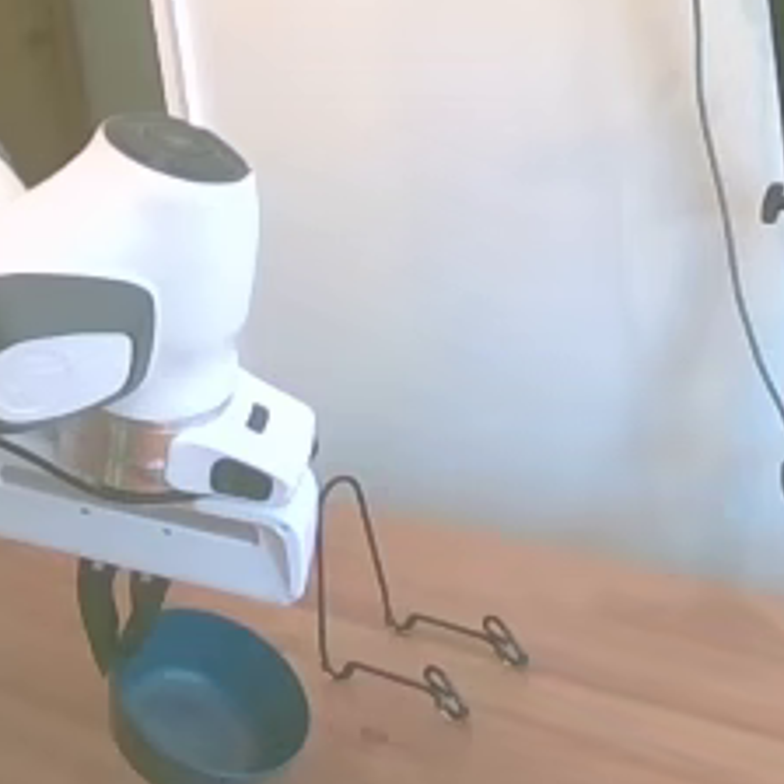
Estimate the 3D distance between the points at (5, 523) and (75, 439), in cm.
9.3
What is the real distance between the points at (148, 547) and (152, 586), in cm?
3.5
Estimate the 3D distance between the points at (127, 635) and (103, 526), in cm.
8.5
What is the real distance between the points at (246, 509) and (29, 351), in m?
0.166
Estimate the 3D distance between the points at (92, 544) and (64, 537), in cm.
1.6
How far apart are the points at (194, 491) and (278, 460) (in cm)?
4.4
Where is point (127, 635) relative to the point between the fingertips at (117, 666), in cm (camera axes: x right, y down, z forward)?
1.0, -2.6, -3.1
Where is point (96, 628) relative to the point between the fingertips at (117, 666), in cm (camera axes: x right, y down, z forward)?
-0.8, -3.0, -2.9
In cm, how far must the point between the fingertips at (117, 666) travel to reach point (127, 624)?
5.0
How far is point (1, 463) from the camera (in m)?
0.724
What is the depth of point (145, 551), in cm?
73.2
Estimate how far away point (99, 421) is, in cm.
66.2
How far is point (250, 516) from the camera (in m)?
0.705
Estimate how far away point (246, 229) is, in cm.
62.6
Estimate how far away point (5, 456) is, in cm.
71.8
